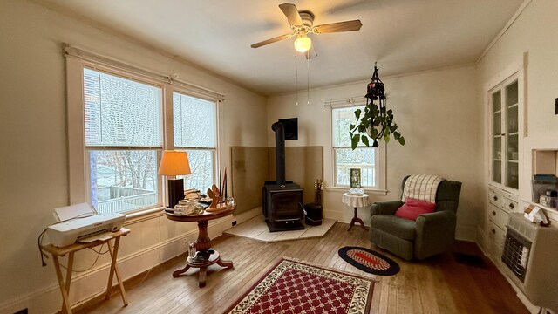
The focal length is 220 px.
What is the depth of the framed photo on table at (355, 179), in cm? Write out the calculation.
Edge pixels: (355, 168), (355, 187)
Physical size ≈ 37.0 cm
Size in the image = 187 - 168 = 19 px
Depth = focal length * physical size / size in the image = 220 * 37.0 / 19 = 428.4 cm
